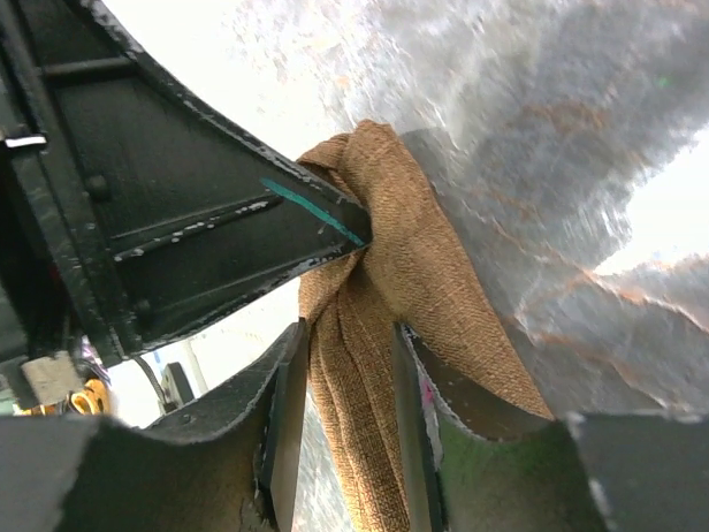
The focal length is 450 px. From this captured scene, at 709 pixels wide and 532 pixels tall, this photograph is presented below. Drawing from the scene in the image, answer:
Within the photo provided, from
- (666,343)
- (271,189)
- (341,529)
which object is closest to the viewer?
(666,343)

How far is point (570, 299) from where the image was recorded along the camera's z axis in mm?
115

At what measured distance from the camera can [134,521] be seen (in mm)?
41

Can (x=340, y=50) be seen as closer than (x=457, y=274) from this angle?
No

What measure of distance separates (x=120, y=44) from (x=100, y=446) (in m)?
0.09

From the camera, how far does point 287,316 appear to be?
0.749 feet

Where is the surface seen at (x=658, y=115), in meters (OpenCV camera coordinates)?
(0.065, -0.032, 0.095)

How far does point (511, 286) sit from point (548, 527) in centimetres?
9.3

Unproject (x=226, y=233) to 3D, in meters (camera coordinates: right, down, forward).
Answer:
(-0.034, -0.009, 0.119)

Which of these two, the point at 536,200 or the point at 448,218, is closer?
the point at 536,200

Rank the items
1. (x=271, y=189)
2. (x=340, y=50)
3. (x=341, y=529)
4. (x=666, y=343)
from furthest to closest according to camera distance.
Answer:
(x=341, y=529) → (x=340, y=50) → (x=271, y=189) → (x=666, y=343)

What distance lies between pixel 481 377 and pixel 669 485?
9.8cm

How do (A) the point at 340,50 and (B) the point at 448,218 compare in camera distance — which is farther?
(A) the point at 340,50

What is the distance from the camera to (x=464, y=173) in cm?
13.6

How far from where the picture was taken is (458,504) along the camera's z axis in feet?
0.20

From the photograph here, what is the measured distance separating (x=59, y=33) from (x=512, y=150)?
109mm

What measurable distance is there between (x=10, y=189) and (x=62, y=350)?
33 mm

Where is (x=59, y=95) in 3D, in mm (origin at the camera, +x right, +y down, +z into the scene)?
(-61, -35, 93)

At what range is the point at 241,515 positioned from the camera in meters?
0.06

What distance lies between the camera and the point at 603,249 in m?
0.11

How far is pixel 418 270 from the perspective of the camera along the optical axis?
0.14 meters

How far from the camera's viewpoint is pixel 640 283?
102 millimetres

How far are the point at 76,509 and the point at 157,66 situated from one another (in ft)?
0.30
